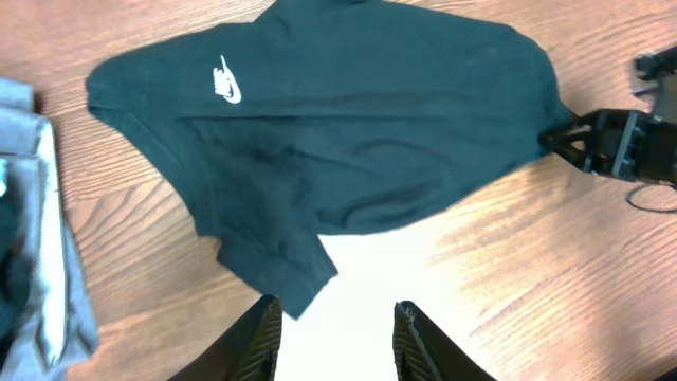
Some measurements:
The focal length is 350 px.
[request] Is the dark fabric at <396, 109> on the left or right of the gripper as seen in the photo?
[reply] right
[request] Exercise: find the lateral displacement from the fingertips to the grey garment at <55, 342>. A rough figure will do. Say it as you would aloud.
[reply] left by twenty-six centimetres
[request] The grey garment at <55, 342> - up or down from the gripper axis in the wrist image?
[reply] down
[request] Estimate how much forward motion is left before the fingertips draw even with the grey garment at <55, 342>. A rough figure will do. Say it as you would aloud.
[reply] fifteen centimetres
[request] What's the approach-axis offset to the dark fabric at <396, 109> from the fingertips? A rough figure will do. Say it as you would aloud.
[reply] thirty-four centimetres
